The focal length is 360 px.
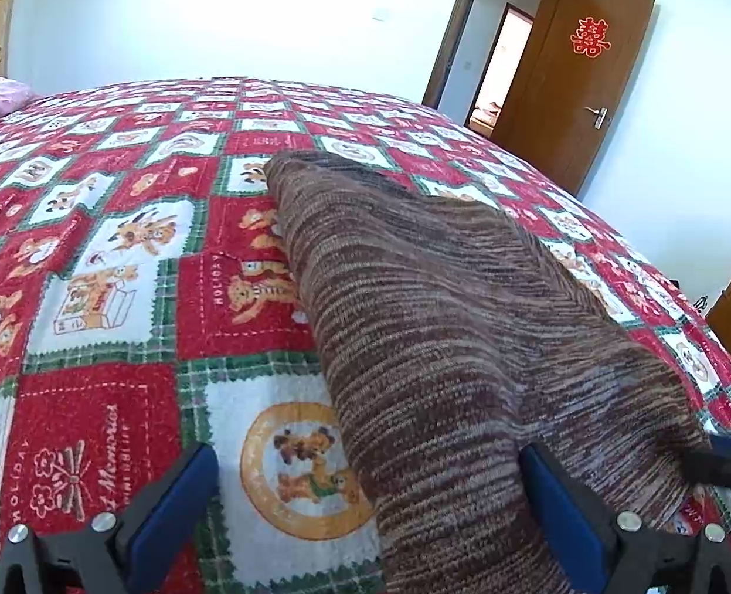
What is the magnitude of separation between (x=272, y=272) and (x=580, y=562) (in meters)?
0.180

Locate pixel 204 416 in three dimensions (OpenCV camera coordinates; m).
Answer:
(-0.058, 0.041, 0.114)

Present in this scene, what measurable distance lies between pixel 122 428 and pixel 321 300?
0.286 feet

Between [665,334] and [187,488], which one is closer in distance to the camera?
[187,488]

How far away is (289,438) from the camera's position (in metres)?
0.118

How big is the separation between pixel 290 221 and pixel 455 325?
9.7 cm

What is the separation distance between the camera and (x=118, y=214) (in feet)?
0.679

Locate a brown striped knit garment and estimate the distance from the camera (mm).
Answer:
(452, 365), 96 mm

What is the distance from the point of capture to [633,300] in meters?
0.300

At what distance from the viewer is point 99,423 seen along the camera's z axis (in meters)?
0.098

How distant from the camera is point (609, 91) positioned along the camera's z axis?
1.531 meters

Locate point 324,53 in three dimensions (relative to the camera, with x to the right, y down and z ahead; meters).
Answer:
(-0.225, -1.389, 1.679)

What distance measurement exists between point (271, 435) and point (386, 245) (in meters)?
0.084

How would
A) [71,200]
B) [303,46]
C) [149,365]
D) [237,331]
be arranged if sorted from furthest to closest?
[303,46] > [71,200] > [237,331] > [149,365]

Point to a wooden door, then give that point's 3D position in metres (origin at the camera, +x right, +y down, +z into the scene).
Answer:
(570, 78), at (1.333, -1.509, 1.778)

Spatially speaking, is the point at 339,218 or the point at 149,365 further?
the point at 339,218

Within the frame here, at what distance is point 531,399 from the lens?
0.124m

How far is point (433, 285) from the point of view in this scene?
13.2 cm

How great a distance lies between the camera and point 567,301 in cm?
18.6
